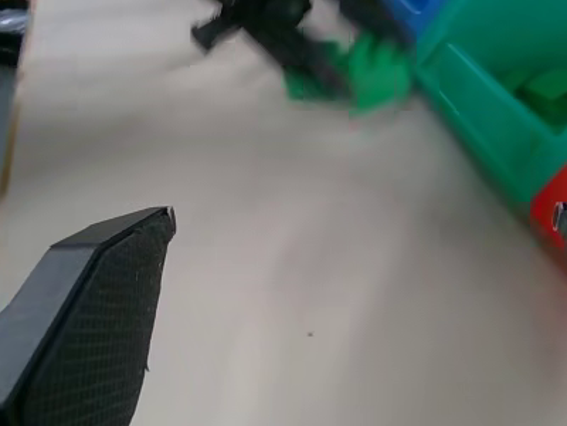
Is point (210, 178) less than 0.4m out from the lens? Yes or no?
yes
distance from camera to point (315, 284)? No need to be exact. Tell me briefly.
About 0.23m from the camera.
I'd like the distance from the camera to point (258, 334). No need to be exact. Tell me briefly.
0.22m.
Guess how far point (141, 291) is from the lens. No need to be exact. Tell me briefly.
Maybe 0.09m.
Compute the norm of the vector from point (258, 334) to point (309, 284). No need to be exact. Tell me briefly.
Approximately 0.03m.
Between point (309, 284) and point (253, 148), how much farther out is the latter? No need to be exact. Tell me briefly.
Point (253, 148) sits 0.06m further back.
